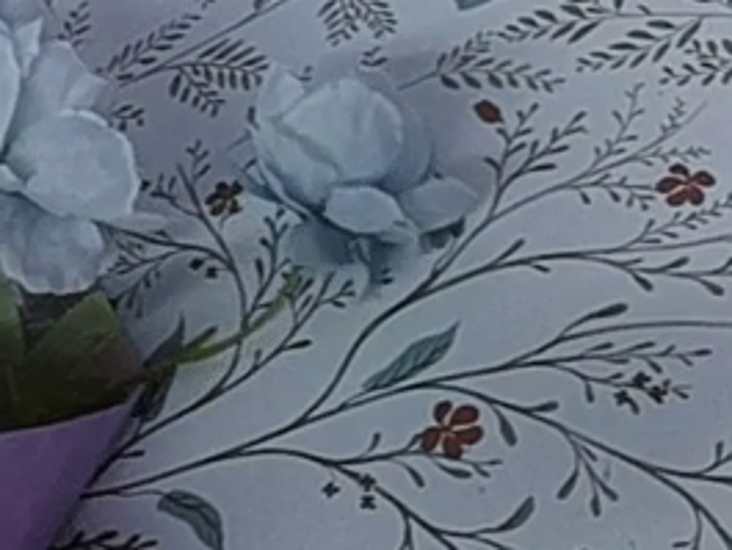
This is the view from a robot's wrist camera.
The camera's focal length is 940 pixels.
is the camera less than 4 inches away from pixel column 255, row 357
Answer yes or no.
Answer: no
How far apart, point to point, are pixel column 421, row 156 and pixel column 401, row 415? Roughly is fine. Write numbers in words.
Answer: three inches
Can you tell how far pixel column 470, row 183 is from the camera? Roughly is fine. Write numbers in words.
Answer: ten inches
Could you estimate how far pixel column 81, row 515 is from the camera? Roughly is fine. Write numbers in words.
Answer: ten inches
20 inches: is pixel column 421, row 156 farther than that from the camera? Answer yes or no.
Answer: no
